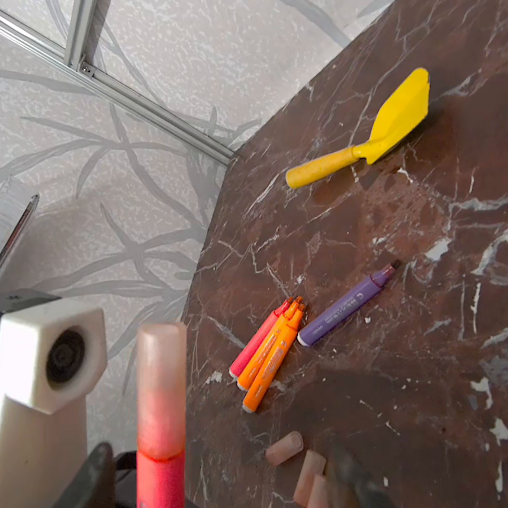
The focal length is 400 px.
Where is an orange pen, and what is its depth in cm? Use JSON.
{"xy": [286, 337], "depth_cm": 41.8}
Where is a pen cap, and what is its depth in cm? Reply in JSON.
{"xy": [160, 361], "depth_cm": 12.0}
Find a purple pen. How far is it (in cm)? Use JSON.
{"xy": [354, 299], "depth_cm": 34.9}
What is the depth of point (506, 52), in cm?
32.5
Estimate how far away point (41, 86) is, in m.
0.83
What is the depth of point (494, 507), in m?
0.21
